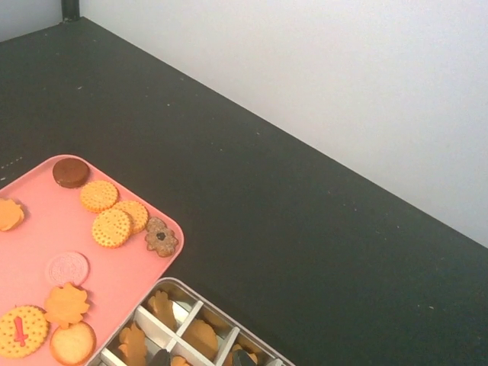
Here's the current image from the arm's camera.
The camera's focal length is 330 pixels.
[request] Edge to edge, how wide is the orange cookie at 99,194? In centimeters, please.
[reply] about 4.5 centimeters
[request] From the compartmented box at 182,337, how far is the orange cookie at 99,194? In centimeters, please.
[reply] about 20.5 centimeters
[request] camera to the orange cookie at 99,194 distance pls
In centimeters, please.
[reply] about 42.4 centimeters
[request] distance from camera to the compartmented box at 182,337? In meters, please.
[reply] about 0.316 meters
